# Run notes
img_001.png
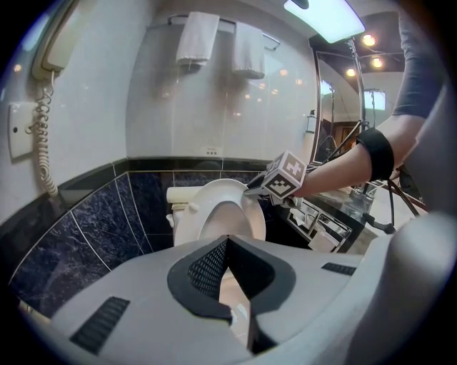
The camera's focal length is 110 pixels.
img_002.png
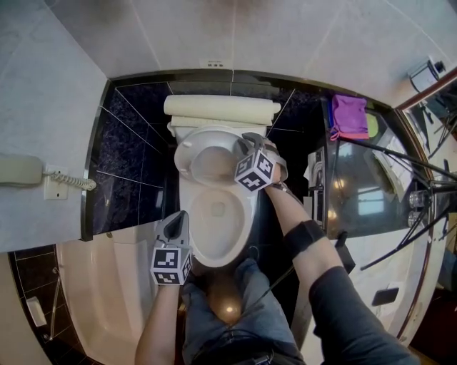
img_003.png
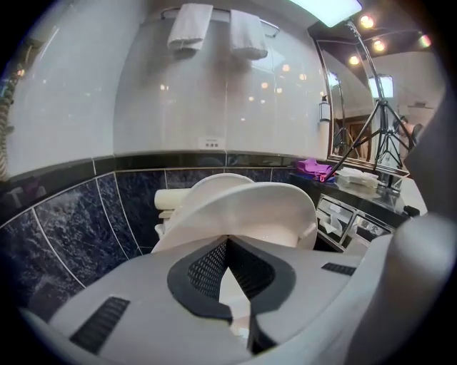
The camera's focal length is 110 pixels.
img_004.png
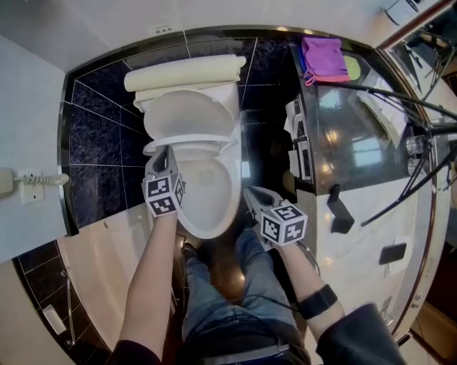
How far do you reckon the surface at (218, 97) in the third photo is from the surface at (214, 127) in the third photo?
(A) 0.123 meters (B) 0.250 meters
A
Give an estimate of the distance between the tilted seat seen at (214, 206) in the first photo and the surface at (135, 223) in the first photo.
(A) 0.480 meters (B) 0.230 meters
A
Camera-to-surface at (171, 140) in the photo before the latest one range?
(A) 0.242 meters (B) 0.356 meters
B
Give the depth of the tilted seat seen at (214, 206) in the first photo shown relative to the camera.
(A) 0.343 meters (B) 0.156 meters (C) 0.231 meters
A
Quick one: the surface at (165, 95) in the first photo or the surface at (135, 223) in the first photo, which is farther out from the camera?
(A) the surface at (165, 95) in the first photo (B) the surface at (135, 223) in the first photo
B
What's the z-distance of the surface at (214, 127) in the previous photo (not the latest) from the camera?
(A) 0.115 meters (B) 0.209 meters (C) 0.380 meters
C
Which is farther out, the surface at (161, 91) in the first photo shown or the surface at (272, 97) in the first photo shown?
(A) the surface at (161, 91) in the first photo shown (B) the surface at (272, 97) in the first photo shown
B
